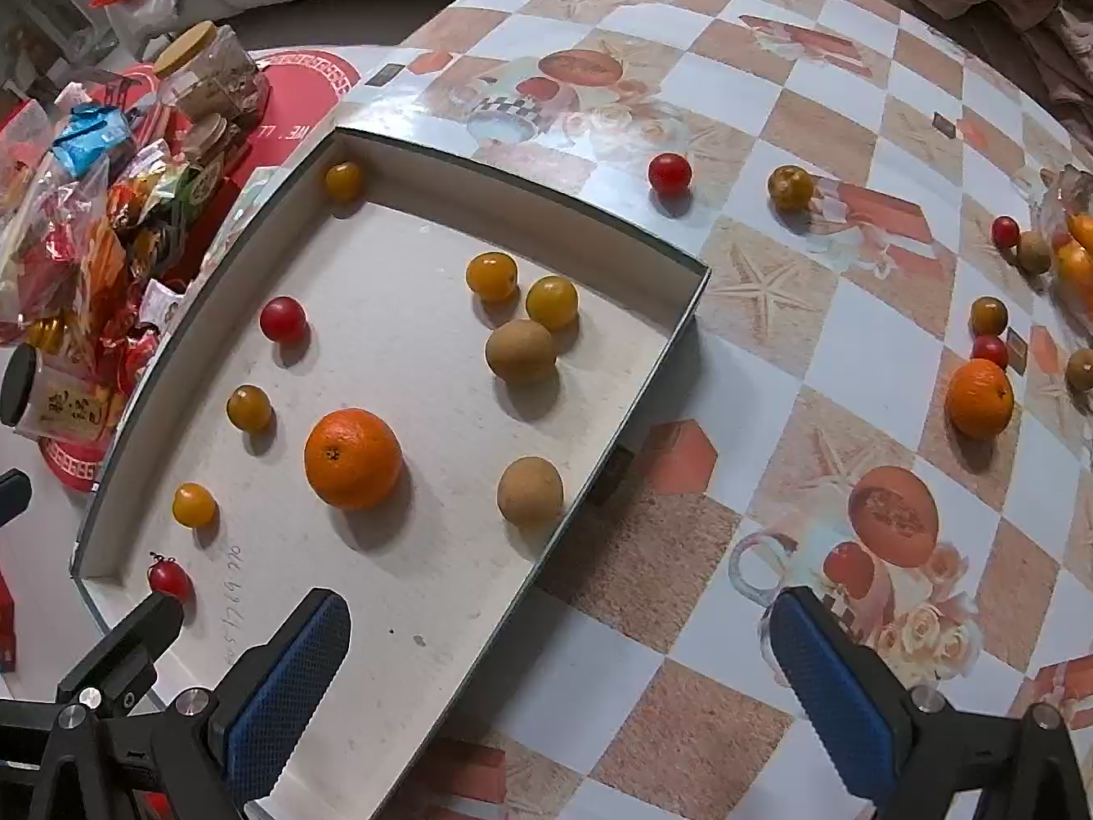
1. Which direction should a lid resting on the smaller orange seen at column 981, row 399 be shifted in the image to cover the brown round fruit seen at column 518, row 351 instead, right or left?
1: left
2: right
1: left
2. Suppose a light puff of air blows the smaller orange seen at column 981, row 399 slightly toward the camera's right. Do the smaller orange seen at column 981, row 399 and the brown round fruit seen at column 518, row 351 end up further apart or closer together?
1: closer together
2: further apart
2: further apart
